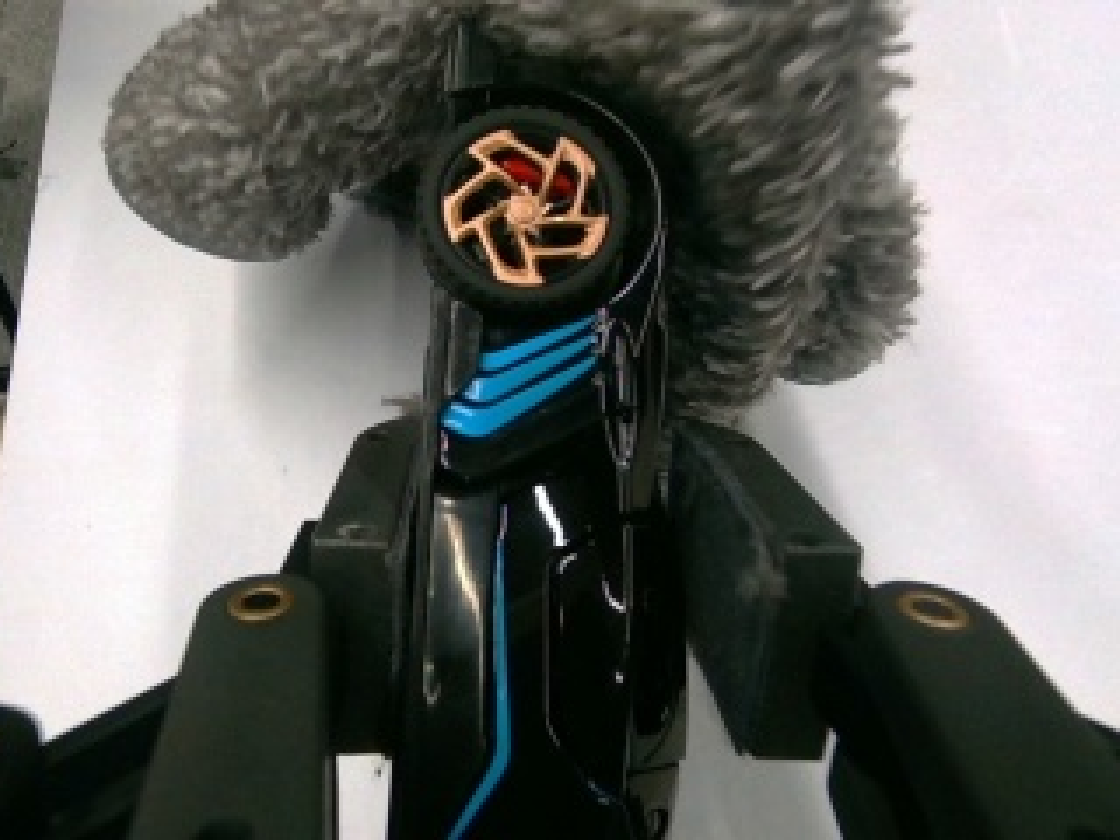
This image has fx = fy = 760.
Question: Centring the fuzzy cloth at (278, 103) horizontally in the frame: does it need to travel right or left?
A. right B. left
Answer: A

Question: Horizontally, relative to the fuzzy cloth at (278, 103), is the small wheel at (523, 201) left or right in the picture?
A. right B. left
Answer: A

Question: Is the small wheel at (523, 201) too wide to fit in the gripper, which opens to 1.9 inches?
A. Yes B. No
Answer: B

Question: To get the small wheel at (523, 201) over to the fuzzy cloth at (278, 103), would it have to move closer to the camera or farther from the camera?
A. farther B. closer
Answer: A

